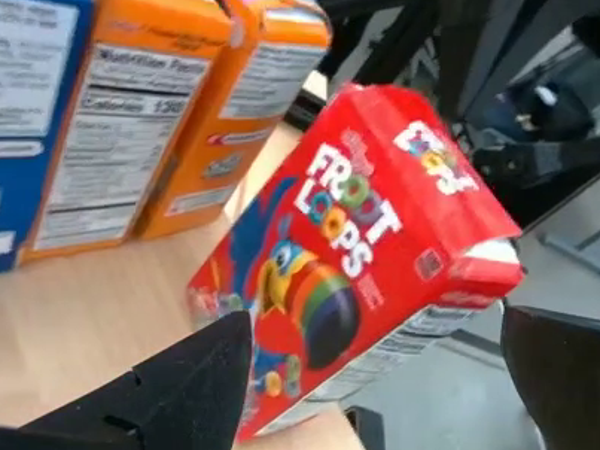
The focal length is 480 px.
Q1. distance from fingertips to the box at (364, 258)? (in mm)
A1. Roughly 42 mm.

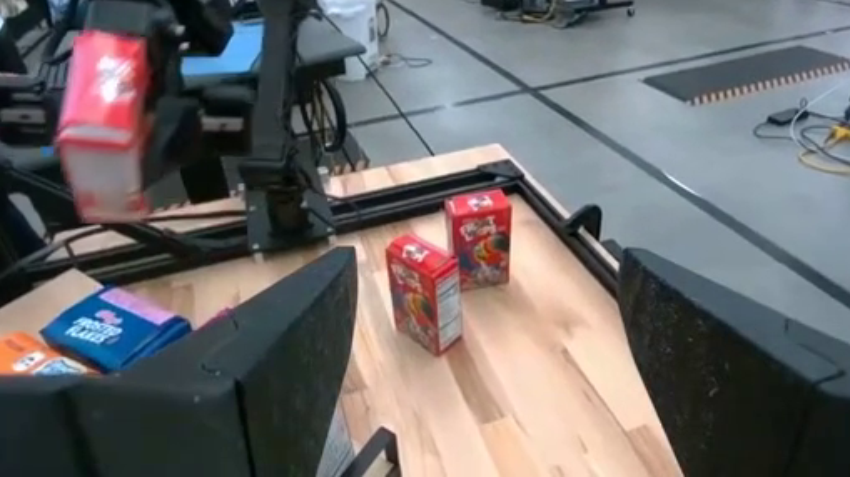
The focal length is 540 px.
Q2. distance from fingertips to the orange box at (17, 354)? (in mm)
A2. Roughly 285 mm.

